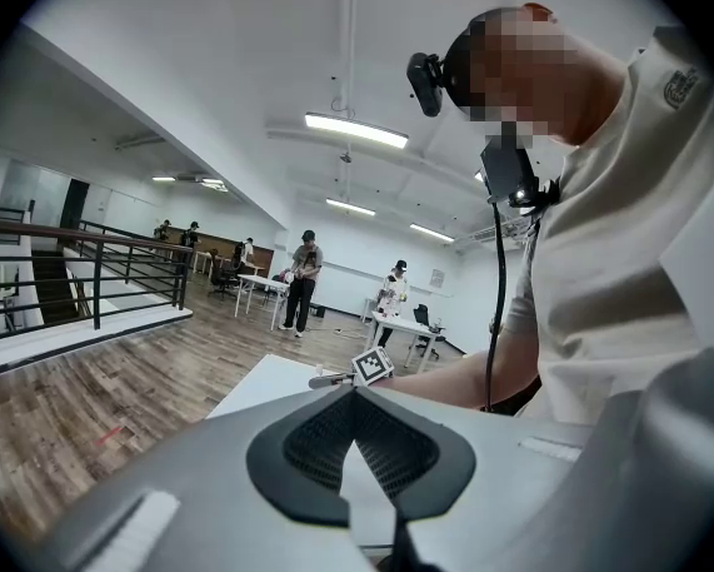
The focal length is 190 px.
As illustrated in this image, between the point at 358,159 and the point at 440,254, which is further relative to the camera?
the point at 440,254

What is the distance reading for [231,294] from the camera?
409.2 centimetres

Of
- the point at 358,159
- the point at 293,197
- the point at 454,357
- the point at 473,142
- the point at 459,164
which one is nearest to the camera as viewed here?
the point at 473,142

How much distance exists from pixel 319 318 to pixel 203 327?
272.1 cm

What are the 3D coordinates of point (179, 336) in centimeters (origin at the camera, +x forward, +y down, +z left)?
(168.5, 57.8, 210.5)

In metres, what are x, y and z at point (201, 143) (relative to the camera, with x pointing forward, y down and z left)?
(1.562, -1.750, 1.846)

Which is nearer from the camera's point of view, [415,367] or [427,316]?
[415,367]

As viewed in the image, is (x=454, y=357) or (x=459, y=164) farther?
(x=454, y=357)

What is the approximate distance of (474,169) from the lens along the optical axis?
2737 mm

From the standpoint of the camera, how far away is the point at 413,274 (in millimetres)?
5658

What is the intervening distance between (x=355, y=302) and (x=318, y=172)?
12.070ft

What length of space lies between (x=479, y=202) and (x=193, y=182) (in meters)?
7.41

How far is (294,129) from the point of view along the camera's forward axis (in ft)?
8.74

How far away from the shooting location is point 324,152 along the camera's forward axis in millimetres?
3299

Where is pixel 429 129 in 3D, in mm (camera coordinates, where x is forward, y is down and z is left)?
(2286, -2349, -1092)

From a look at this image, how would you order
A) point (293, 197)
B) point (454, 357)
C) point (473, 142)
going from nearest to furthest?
1. point (473, 142)
2. point (454, 357)
3. point (293, 197)

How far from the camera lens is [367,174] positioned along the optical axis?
3815 mm

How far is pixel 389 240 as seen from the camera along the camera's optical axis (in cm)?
558.1

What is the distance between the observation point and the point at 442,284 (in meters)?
5.70

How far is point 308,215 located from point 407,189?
9.898 feet

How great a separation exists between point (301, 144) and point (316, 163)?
1.977 feet

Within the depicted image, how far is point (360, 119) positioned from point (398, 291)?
9.278 feet

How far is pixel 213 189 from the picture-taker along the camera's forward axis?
5.12 meters
